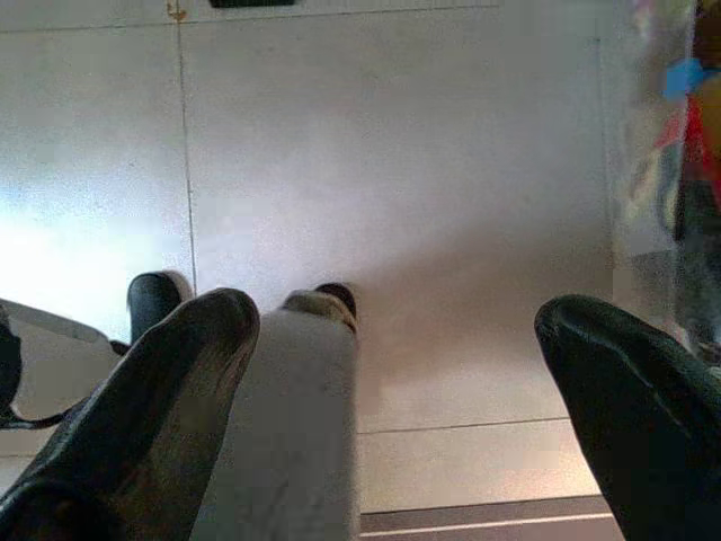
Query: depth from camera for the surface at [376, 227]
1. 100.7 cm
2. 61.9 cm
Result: 2. 61.9 cm
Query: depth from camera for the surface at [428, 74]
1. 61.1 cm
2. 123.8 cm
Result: 1. 61.1 cm
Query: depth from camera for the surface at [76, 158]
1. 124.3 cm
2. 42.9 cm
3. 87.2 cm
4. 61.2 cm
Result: 4. 61.2 cm
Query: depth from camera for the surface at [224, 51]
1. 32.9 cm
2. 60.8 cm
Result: 2. 60.8 cm
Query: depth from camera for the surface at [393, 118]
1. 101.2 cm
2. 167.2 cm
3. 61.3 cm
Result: 3. 61.3 cm
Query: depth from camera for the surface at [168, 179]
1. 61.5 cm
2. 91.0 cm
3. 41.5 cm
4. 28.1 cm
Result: 1. 61.5 cm
